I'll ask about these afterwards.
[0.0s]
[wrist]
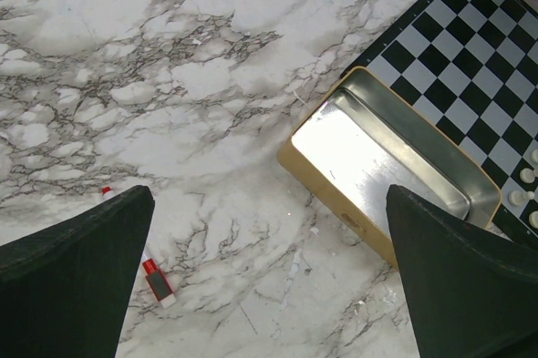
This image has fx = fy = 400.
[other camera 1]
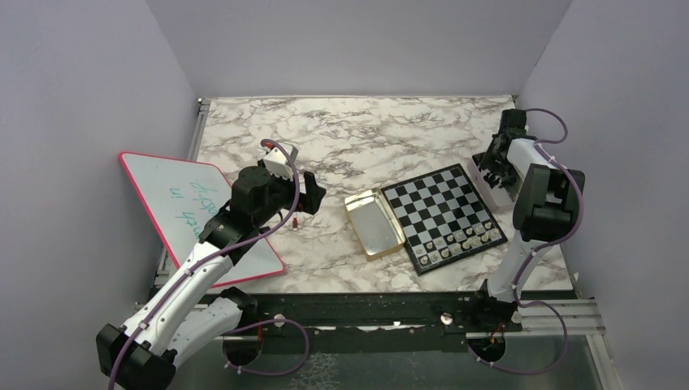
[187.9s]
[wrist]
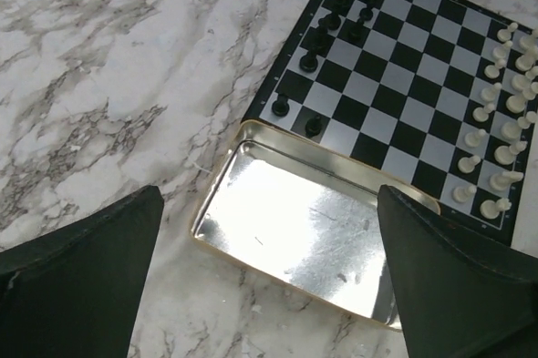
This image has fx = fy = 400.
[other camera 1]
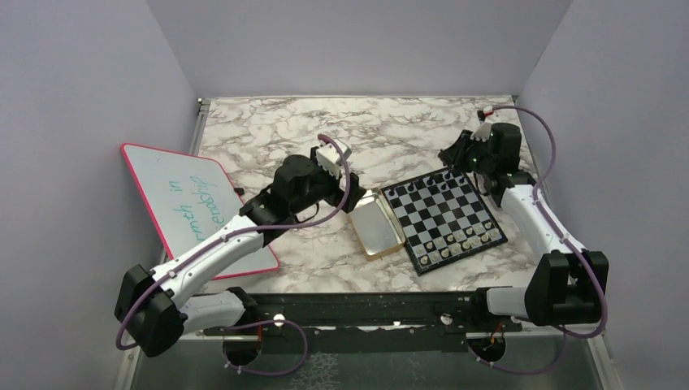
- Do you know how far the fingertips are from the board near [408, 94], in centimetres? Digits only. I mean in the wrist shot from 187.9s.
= 31.1
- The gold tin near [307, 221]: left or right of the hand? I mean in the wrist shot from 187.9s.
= right
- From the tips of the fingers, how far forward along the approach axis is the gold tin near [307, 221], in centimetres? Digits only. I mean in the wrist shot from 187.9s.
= 9.9
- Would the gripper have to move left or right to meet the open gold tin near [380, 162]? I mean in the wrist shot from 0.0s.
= right
